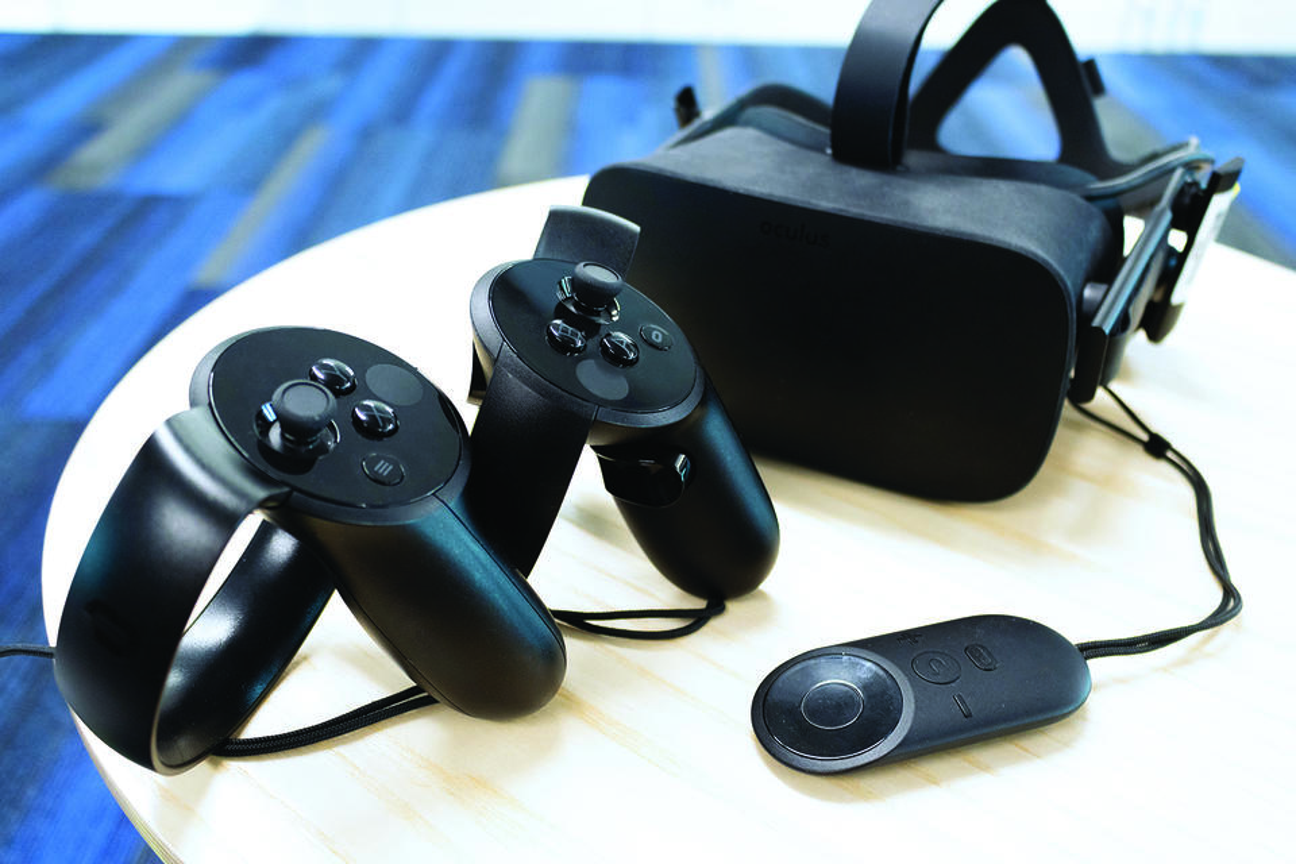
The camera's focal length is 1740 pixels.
Is the remote control seen at (917, 691) more than 20 mm in width? (yes/no)

yes

What would the remote control seen at (917, 691) measure tip to tip? A rough figure will do.

84 mm

Q: distance between the remote control seen at (917, 691) and the remote circular pad seen at (834, 704)? A rough figure will do.

21 mm

